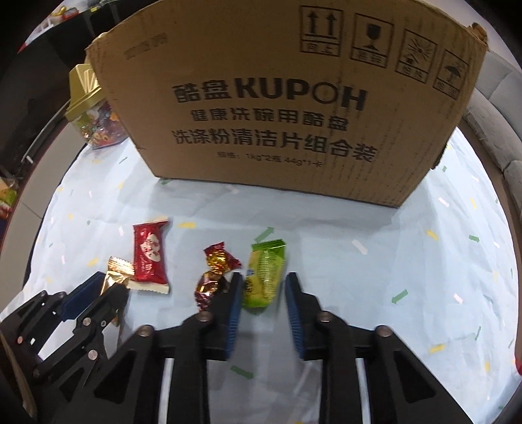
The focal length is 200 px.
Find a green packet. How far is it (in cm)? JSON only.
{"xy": [267, 256], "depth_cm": 11.7}
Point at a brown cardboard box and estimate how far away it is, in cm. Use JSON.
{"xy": [332, 98], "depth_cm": 7.8}
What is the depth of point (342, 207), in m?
0.15
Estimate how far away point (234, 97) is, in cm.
8.9
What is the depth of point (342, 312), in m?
0.11
